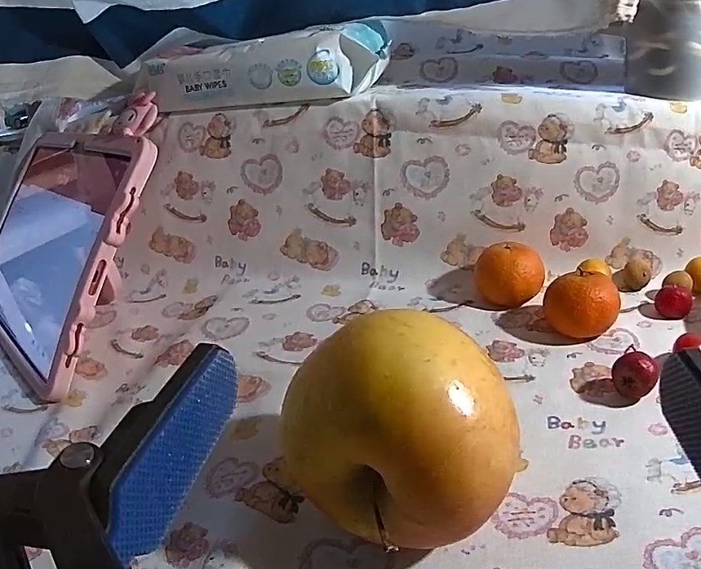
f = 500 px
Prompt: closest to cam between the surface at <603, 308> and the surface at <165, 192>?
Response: The surface at <603, 308>

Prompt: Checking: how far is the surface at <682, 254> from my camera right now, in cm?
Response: 34.5 cm

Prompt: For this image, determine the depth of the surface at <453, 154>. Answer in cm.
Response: 35.8 cm

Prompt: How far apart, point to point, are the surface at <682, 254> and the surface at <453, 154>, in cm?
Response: 20.9 cm

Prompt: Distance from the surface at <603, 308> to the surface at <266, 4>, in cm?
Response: 35.5 cm

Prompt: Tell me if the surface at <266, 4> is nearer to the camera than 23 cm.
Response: No

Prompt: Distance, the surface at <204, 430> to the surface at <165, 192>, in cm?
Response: 36.0 cm

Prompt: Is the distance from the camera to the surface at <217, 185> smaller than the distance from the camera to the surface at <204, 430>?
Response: No

